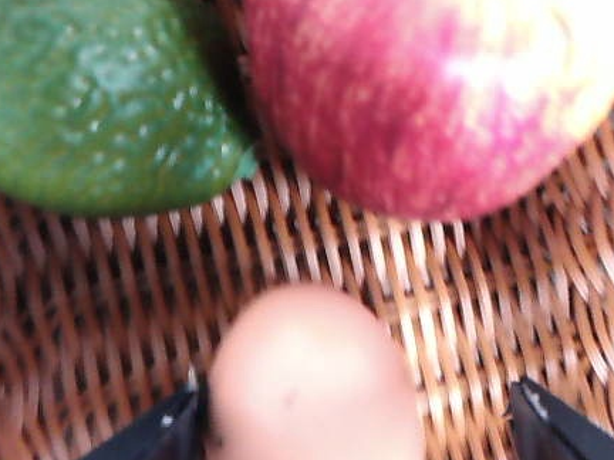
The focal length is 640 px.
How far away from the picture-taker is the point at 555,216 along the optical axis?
0.517 ft

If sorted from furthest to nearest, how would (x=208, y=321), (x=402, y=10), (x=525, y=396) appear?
(x=208, y=321) → (x=525, y=396) → (x=402, y=10)

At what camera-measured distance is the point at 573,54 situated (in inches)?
3.67

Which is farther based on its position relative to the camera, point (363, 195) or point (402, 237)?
point (402, 237)

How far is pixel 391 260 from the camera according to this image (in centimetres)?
15.8

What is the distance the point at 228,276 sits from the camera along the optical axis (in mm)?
157

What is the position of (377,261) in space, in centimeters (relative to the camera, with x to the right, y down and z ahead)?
(1.7, 0.8, 15.8)

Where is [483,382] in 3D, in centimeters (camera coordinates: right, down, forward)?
(4.4, 3.8, 15.8)

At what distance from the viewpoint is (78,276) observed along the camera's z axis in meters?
0.156

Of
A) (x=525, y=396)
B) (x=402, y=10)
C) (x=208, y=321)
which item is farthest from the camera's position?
(x=208, y=321)

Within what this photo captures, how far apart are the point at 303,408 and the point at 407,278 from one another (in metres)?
0.053

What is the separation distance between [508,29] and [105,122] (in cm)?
6.7

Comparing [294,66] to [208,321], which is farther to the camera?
[208,321]

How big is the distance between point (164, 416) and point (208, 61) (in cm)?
6.3

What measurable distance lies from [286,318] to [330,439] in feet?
0.078

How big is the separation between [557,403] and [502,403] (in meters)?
0.050

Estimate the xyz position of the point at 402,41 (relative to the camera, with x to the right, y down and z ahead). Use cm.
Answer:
(1.3, -2.6, 9.0)

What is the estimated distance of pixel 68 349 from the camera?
0.506 ft

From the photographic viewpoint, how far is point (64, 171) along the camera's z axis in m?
0.116

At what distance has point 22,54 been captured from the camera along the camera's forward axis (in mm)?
106

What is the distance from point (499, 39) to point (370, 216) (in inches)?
2.90

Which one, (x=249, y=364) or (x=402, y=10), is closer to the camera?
(x=402, y=10)

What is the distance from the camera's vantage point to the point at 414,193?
11.0 centimetres
